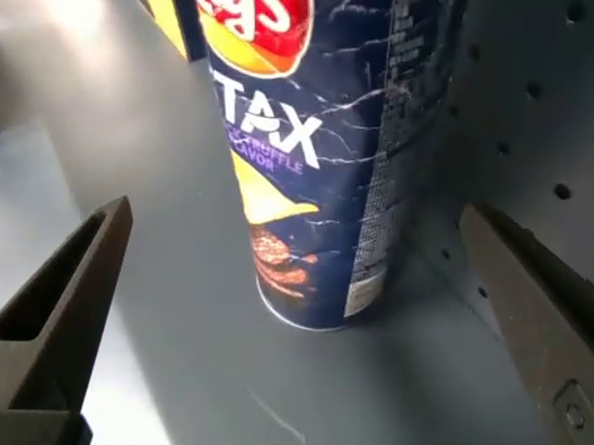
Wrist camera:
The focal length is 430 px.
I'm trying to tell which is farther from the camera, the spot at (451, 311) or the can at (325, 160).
My answer is the spot at (451, 311).
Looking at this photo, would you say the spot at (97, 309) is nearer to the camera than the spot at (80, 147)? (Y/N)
Y
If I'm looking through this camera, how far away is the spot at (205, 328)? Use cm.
23.4 cm from the camera.
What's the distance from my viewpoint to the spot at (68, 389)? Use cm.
Roughly 8.0 cm.
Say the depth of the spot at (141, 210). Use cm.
I'd estimate 27.4 cm.
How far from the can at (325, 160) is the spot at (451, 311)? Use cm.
Best guess: 15.9 cm.
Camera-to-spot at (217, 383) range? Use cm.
21.8 cm from the camera.
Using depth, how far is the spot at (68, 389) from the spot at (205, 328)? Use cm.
It's about 15.6 cm.
